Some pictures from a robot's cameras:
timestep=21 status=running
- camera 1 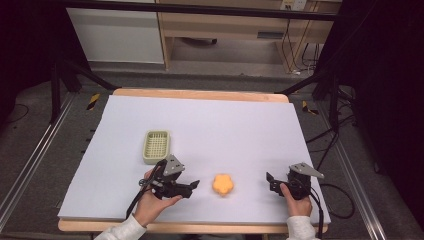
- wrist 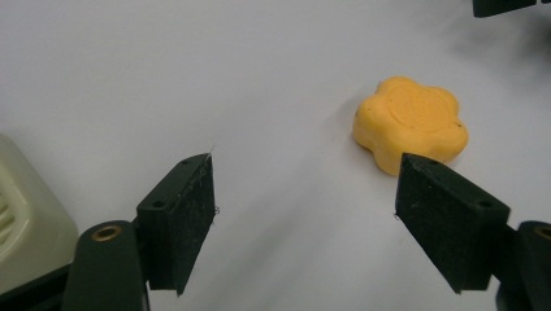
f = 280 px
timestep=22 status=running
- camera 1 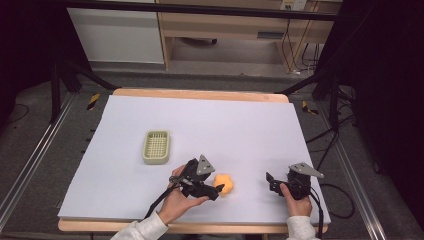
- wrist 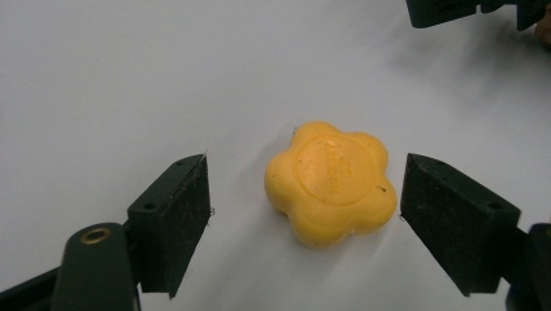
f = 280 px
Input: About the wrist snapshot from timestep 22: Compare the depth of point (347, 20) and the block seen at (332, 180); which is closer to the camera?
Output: The block seen at (332, 180), by the look of it.
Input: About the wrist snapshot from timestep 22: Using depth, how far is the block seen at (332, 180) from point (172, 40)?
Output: Estimated: 18.1 centimeters.
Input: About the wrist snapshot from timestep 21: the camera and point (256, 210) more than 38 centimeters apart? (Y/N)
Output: N
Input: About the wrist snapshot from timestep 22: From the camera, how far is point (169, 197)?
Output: 7.2 centimeters, roughly.
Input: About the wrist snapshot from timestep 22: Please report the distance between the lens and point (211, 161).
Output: Roughly 17.5 centimeters.
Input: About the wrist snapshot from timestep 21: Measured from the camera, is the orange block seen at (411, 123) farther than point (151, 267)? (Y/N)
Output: Y
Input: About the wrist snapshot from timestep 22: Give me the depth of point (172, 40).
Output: It's about 22.9 centimeters away.
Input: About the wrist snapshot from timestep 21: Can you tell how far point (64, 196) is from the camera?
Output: About 16.9 centimeters from the camera.
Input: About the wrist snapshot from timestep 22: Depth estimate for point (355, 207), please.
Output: Estimated at 12.7 centimeters.
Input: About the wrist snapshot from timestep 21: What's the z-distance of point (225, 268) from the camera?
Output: Close to 14.9 centimeters.
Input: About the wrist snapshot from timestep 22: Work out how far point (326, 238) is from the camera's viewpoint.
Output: Estimated at 12.7 centimeters.
